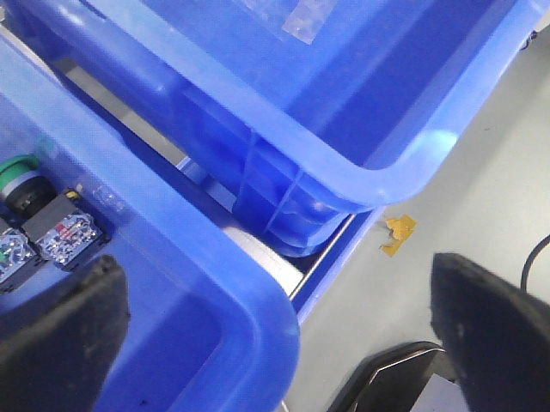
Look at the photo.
Of the spot at pixel 78,244 and the spot at pixel 53,143, the one in front from the camera's view is the spot at pixel 53,143.
The estimated depth of the spot at pixel 286,233 from the camera is 0.280 m.
The distance separating the spot at pixel 286,233 and the spot at pixel 294,186 is roughly 0.082 m.
The picture puts the spot at pixel 51,346 at a depth of 0.081 m.
The 3D distance between the spot at pixel 78,244 and the spot at pixel 53,143 comes to 0.121 m.
Between the spot at pixel 457,245 and the spot at pixel 294,186, the one that comes first in depth is the spot at pixel 294,186.
In this image, the depth of the spot at pixel 478,135 is roughly 1.172 m.
